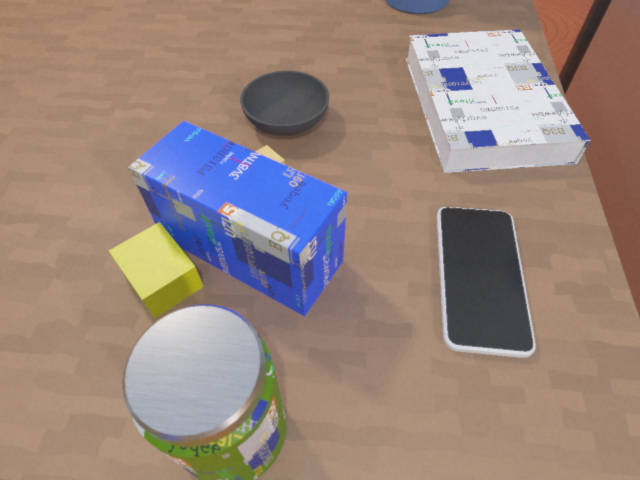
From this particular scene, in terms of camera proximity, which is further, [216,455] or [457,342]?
[457,342]

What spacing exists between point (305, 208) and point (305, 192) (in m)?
0.015

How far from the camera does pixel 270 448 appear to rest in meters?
0.274

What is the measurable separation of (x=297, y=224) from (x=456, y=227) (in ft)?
0.562

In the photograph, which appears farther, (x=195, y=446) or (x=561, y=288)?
(x=561, y=288)

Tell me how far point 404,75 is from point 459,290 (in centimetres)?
30.9

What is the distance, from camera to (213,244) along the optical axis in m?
0.364

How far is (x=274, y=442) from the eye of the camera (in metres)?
0.277

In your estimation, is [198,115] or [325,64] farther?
[325,64]

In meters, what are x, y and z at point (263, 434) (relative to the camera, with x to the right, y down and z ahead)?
(-0.030, 0.104, 0.246)

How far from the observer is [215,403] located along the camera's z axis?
211mm

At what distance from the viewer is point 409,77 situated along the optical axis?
22.07 inches

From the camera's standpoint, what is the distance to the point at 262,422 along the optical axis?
233 millimetres

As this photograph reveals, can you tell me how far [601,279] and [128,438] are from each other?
393 mm

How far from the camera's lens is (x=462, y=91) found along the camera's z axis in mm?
491

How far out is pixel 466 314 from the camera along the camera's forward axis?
361 millimetres

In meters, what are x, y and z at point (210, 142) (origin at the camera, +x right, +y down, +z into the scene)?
(-0.086, -0.077, 0.361)

